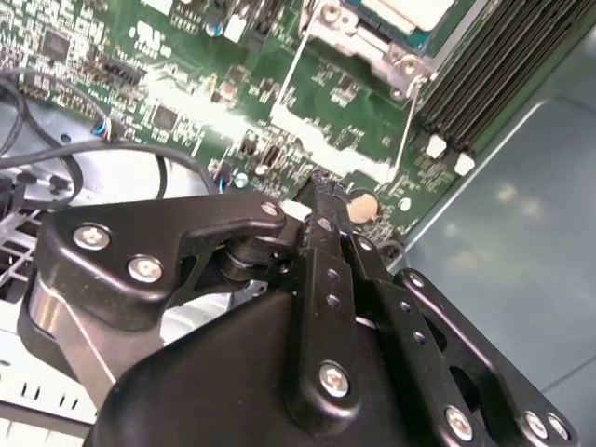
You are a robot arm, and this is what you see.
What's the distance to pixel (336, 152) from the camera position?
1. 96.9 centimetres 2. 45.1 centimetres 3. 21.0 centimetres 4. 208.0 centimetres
3. 21.0 centimetres
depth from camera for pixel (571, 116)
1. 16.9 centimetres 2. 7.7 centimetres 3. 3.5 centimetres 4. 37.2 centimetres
1. 16.9 centimetres
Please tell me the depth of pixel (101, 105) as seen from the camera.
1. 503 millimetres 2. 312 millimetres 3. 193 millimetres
3. 193 millimetres
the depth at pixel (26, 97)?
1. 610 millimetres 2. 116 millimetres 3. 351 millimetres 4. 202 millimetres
4. 202 millimetres
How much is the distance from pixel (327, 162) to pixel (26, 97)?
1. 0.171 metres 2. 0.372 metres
1. 0.171 metres
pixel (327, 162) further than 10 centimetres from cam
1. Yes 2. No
1. Yes
